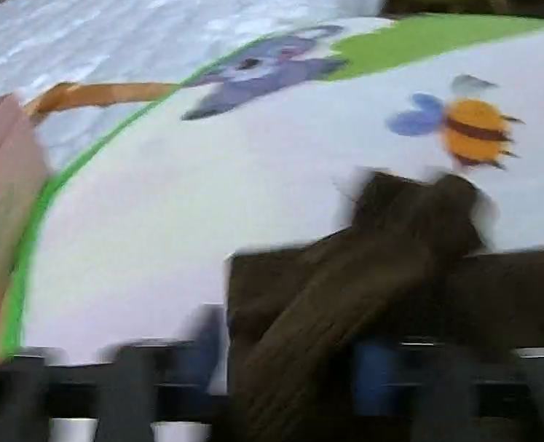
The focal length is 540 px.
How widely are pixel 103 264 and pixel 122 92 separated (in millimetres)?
249

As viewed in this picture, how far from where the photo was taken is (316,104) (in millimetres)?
315

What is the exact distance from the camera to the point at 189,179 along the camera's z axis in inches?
11.43

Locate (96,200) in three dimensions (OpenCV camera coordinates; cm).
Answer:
(-10.0, -1.1, 30.2)

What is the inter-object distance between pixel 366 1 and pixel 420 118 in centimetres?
43.0

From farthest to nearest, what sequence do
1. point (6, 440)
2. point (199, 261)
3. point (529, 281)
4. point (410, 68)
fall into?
point (410, 68) > point (199, 261) > point (529, 281) > point (6, 440)

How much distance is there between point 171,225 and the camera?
10.44 inches

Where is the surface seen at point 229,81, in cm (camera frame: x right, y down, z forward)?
(-3.0, -9.8, 37.6)

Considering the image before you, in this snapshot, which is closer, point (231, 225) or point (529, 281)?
point (529, 281)

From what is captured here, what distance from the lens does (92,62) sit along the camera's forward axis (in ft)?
1.88

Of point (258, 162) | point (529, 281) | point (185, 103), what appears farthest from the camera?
point (185, 103)

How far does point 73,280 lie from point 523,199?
0.21 meters

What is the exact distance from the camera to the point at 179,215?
0.27 m

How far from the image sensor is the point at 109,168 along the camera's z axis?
0.33 m

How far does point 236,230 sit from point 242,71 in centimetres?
17.4

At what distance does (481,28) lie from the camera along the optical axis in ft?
1.20

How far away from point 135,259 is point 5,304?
0.07 m

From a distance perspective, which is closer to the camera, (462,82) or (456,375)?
(456,375)

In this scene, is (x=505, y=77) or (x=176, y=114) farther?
(x=176, y=114)

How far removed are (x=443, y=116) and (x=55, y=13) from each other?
0.85 metres

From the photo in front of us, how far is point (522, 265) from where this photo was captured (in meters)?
0.16

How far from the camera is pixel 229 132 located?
1.024 ft

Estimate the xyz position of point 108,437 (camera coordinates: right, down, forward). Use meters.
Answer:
(-0.023, 0.031, 0.071)
